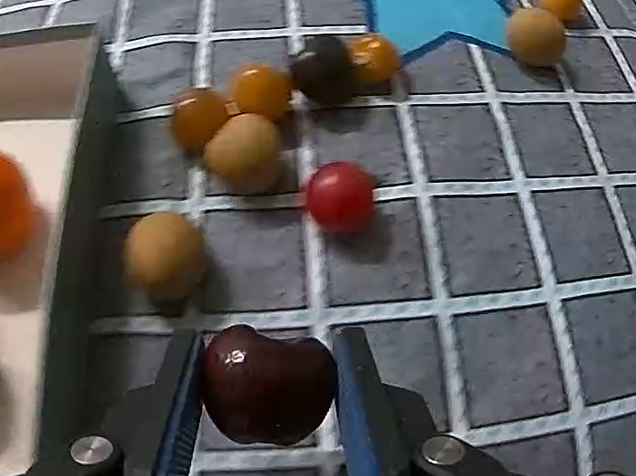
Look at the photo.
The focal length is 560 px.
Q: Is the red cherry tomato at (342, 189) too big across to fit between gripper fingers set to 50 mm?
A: No.
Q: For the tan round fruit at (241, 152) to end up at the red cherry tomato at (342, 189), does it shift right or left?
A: right
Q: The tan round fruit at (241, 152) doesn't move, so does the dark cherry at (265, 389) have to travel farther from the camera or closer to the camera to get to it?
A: farther
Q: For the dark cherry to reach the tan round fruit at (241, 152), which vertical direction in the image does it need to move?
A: up
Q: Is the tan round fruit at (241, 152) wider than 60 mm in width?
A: No.
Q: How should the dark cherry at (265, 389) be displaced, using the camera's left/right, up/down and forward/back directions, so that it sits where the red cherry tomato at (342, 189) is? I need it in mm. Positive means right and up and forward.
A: +23, +42, +64
